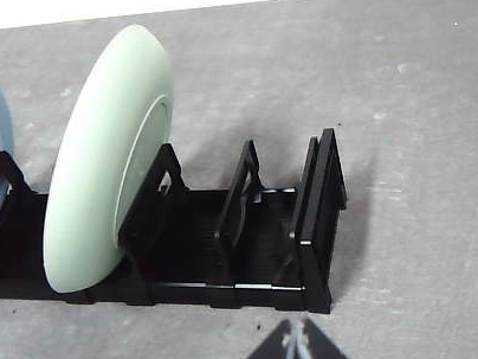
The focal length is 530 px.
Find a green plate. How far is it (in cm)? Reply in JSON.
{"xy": [108, 154], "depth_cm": 31.1}
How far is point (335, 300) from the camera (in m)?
0.394
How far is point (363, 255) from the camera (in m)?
0.416
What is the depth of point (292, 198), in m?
0.453
